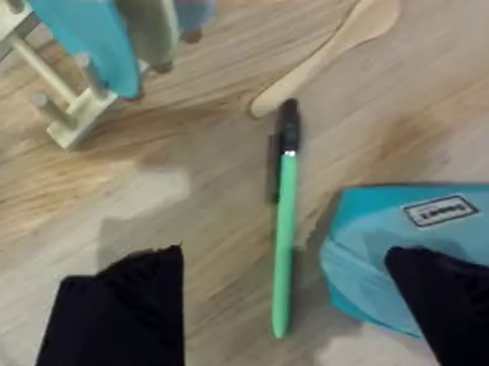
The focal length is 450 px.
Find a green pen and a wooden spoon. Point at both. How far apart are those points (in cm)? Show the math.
Green pen: pixel (288, 124), depth: about 26.8 cm
Wooden spoon: pixel (373, 18), depth: about 27.2 cm
Gap across the image: about 8.3 cm
Depth gap = 27.2 - 26.8 = 0.4 cm
Total distance = sqrt(gap across the image^2 + depth gap^2) = sqrt(8.3^2 + 0.4^2) = 8.3 cm
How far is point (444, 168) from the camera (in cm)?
28.0
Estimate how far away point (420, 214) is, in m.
0.239
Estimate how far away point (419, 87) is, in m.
0.277
